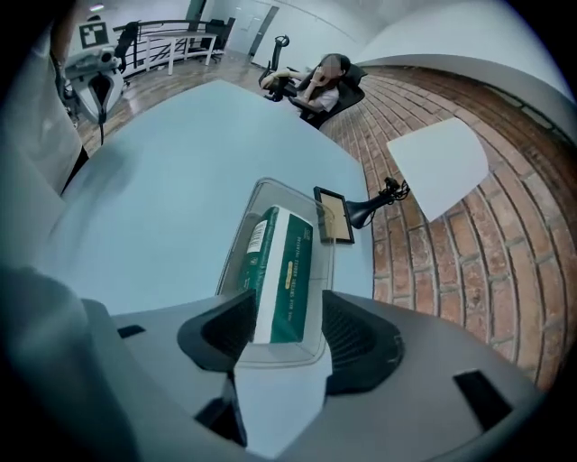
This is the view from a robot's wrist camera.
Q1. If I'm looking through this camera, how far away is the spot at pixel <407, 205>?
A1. 35.0 cm

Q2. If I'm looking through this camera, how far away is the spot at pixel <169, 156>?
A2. 21.2 cm

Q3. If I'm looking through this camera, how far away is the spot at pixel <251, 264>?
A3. 15.4 cm

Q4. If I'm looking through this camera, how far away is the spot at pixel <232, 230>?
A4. 23.2 cm

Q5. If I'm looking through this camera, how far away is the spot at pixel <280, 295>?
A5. 15.0 cm

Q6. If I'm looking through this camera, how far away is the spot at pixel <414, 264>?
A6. 27.3 cm

